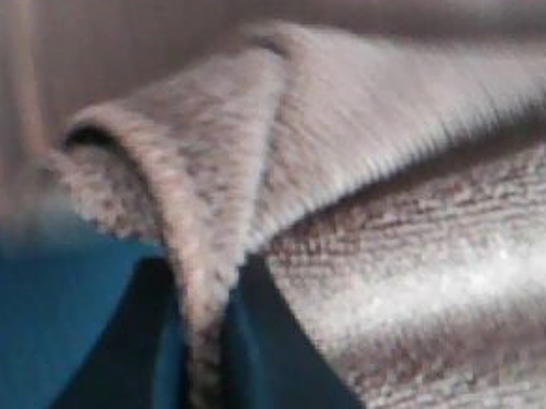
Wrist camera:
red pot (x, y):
Can't see any red pot
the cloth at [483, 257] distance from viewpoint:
16.6 cm
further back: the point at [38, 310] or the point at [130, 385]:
The point at [38, 310]
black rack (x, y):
Not found
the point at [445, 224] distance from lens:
16.2 cm
